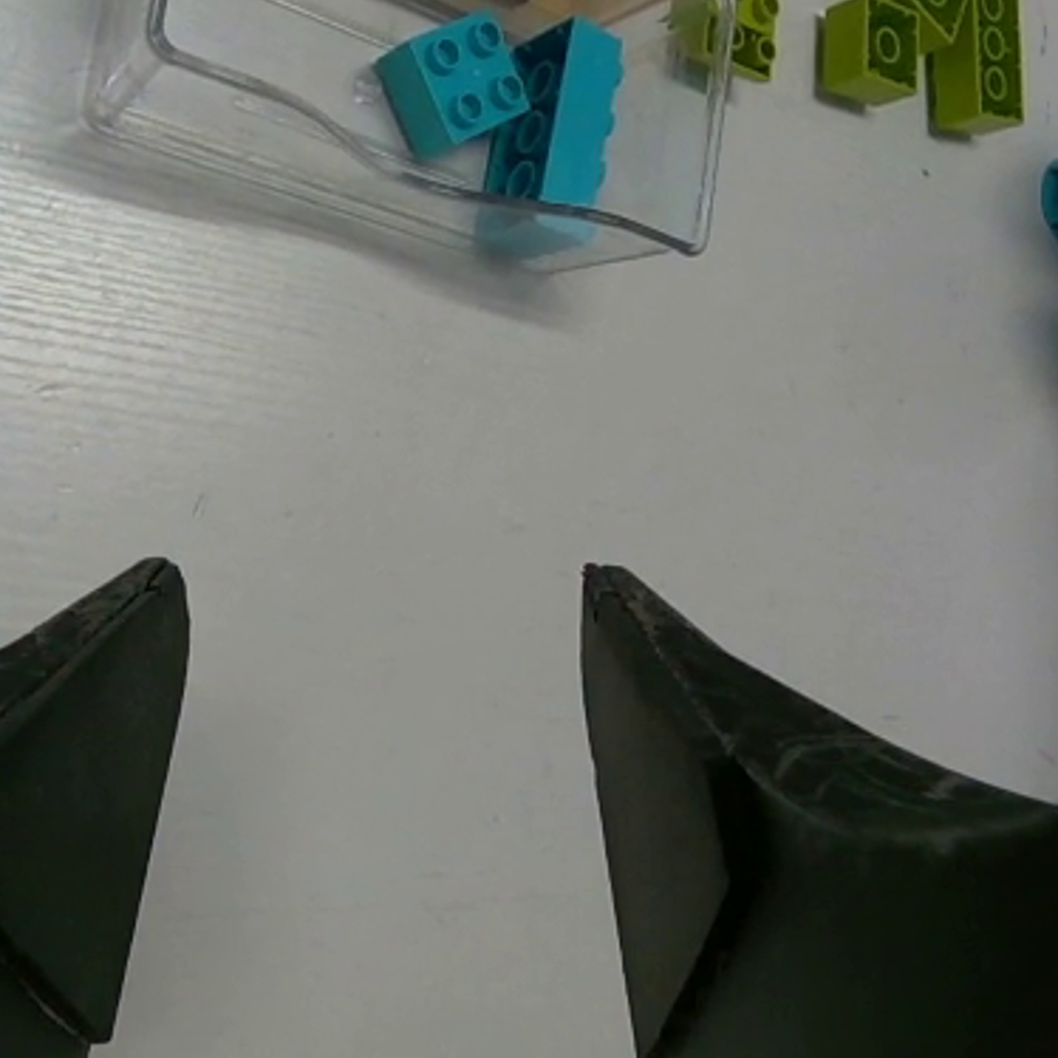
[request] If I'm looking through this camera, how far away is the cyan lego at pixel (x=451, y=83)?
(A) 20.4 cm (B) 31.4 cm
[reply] B
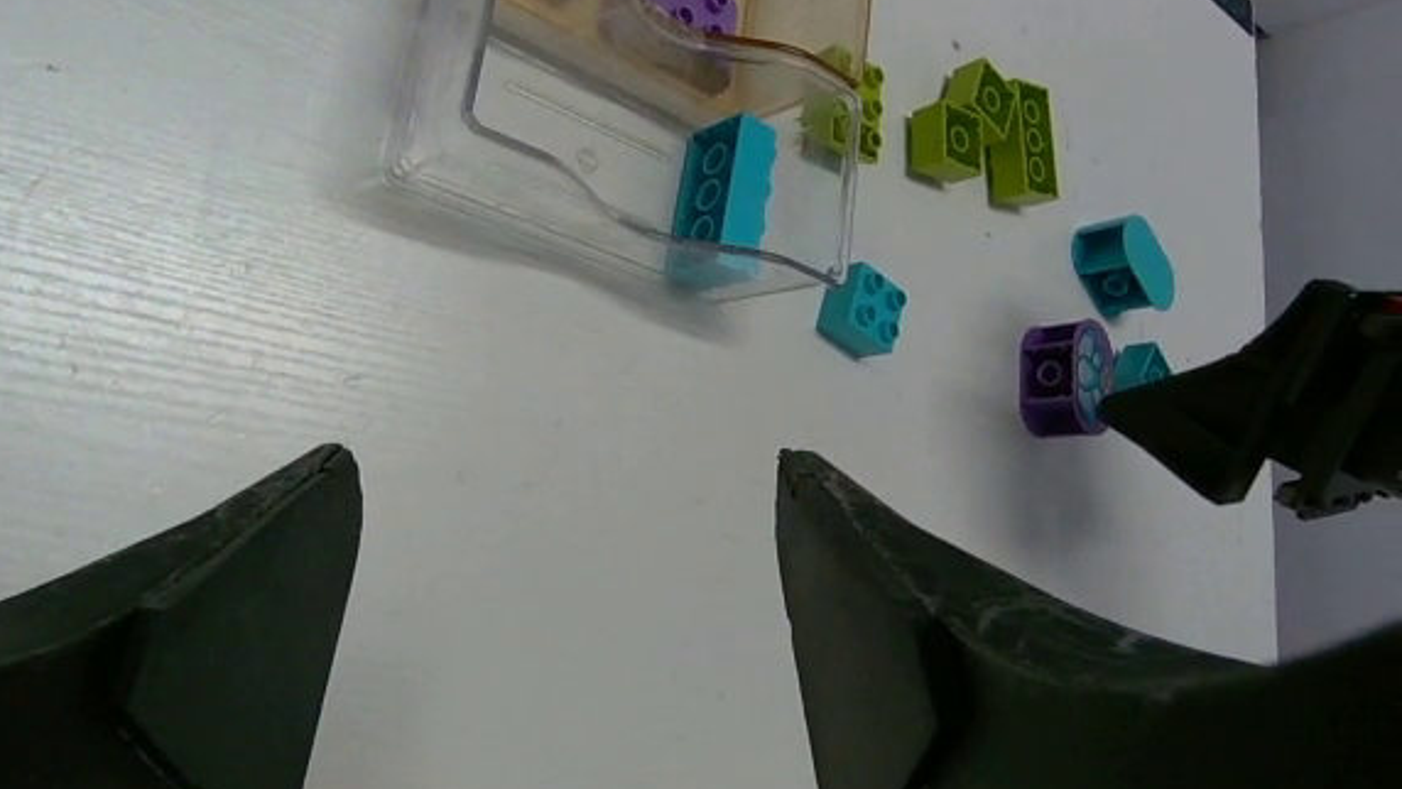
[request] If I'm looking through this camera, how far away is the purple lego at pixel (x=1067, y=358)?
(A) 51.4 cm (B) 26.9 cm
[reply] A
